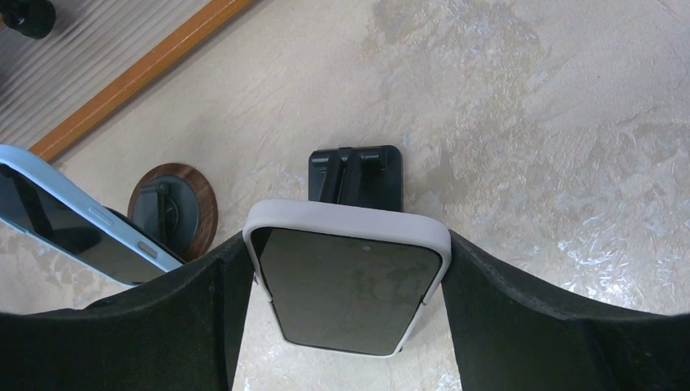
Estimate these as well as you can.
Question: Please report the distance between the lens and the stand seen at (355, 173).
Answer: 230 millimeters.

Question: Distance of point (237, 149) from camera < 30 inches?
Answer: Yep.

